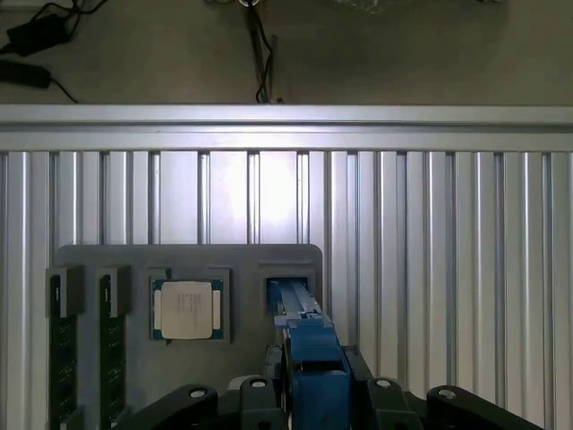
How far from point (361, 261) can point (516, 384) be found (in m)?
0.160

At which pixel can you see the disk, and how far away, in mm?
[309, 336], 118 mm

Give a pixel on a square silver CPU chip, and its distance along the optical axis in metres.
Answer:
(186, 309), 0.253 metres

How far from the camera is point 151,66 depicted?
112.3 centimetres

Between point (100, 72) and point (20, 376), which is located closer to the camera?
point (20, 376)

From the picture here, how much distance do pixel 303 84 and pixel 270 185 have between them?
936mm

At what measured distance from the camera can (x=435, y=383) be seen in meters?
0.278

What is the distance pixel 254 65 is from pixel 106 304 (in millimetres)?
1046

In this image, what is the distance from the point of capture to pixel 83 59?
1.113 metres

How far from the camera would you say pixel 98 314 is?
0.776 feet

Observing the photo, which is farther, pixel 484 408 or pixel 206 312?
pixel 206 312

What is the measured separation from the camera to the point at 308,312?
5.65 inches

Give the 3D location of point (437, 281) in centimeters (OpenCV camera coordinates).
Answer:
(12.1, 5.0, 28.1)

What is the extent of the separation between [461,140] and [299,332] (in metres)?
0.238

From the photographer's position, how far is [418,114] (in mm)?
283

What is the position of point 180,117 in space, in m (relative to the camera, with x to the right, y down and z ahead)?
(-0.084, -0.080, 0.278)

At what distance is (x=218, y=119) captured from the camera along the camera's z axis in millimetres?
279

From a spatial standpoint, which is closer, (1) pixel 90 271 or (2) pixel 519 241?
(1) pixel 90 271

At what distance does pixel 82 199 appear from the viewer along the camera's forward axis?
0.910 ft
